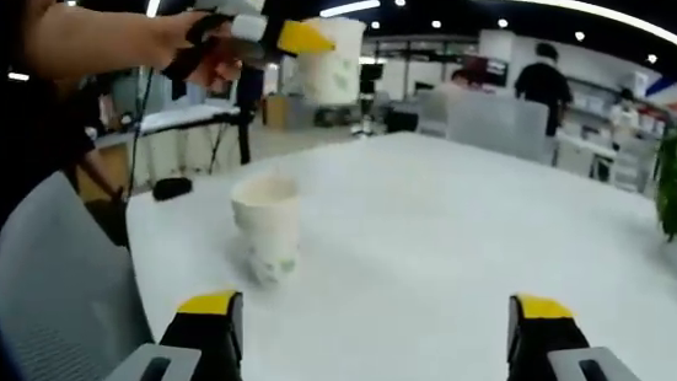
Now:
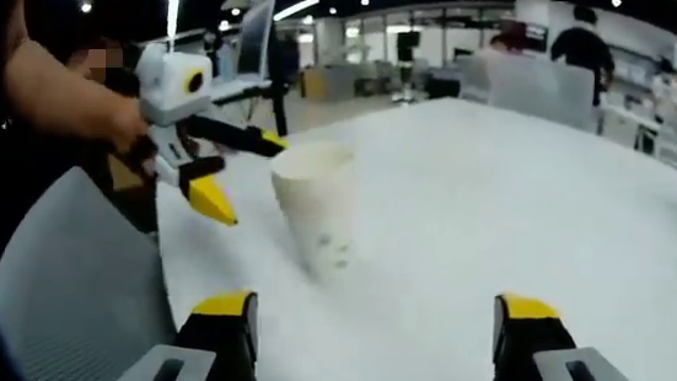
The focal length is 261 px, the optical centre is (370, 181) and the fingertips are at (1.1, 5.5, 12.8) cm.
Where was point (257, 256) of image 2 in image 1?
[220, 270]
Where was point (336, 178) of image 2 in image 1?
[291, 207]
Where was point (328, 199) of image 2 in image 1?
[283, 225]
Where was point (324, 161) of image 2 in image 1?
[281, 191]
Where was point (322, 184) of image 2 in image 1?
[278, 212]
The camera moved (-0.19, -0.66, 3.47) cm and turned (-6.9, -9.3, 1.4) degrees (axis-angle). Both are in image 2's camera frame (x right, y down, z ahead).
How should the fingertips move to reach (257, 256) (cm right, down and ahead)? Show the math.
In image 1: (220, 270)
Lens distortion: too large to triangulate
Depth: about 26.3 cm
Right of the camera: about -12.7 cm
Down from the camera: about 8.3 cm
From the fingertips = (right, down, depth) - fingertips = (-12.7, 8.3, 26.3) - (1.1, 5.5, 12.8) = (-13.8, 2.8, 13.5) cm
Between the fingers? no
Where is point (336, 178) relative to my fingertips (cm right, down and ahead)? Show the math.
In image 1: (291, 207)
Lens distortion: small
With the camera's turn undone = (291, 207) rotated by (6.9, 9.3, -1.4) degrees = (336, 176)
Parallax in y = 176 - 178 = -2 px, too small to triangulate
Depth: about 19.1 cm
Right of the camera = (x - centre x) * depth / focal length = (336 - 370) * 19.1 / 261 = -2.5 cm
Down from the camera = (y - centre y) * depth / focal length = (178 - 181) * 19.1 / 261 = -0.2 cm
From the fingertips = (right, down, depth) - fingertips = (-2.5, -0.2, 19.1) - (1.1, 5.5, 12.8) = (-3.6, -5.7, 6.3) cm
Between the fingers? no
